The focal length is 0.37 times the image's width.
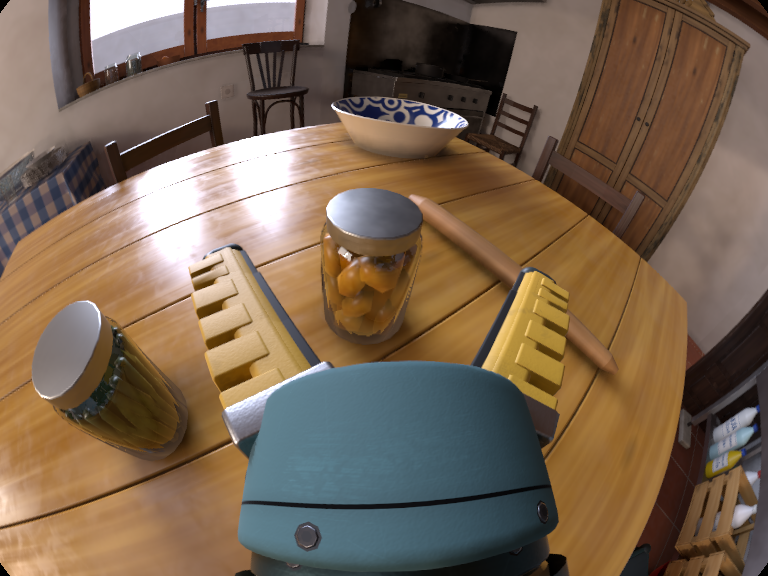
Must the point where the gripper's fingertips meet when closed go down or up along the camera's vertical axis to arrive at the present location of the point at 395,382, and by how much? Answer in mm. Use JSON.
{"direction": "down", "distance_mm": 17}

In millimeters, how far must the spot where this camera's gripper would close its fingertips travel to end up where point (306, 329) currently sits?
156

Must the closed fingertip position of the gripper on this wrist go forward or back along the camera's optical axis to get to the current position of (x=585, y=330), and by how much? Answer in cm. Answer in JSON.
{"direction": "forward", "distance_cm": 13.6}

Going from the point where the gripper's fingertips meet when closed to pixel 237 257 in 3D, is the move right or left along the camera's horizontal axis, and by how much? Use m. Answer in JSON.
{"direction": "left", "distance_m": 0.054}

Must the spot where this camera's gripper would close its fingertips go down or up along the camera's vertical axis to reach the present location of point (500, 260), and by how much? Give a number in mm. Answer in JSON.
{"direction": "up", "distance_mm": 30}

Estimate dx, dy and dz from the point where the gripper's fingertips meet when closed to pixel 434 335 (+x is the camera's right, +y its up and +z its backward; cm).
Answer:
(4.7, -4.7, -14.6)

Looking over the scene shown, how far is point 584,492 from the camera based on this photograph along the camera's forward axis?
0.16m

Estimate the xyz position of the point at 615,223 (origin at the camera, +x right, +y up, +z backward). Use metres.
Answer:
(1.621, 0.452, -1.496)

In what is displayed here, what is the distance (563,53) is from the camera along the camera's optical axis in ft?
4.84

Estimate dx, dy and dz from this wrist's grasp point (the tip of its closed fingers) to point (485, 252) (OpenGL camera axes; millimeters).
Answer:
(122, 41, -207)

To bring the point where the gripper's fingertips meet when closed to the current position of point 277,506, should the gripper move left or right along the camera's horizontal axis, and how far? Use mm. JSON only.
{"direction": "left", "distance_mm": 16}

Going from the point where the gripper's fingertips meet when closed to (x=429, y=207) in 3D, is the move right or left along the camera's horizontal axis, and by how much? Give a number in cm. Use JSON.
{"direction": "right", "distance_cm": 6.2}

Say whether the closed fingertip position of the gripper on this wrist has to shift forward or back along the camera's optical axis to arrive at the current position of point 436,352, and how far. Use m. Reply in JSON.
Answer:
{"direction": "forward", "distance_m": 0.133}

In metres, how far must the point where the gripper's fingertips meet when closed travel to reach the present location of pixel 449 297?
0.20

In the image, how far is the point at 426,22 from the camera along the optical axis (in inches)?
68.88

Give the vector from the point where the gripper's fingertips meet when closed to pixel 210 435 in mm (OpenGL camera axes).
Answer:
(-134, -116, -52)

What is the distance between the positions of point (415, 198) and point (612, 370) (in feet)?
1.12

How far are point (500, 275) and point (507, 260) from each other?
0.02m

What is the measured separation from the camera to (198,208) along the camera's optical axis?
367 millimetres
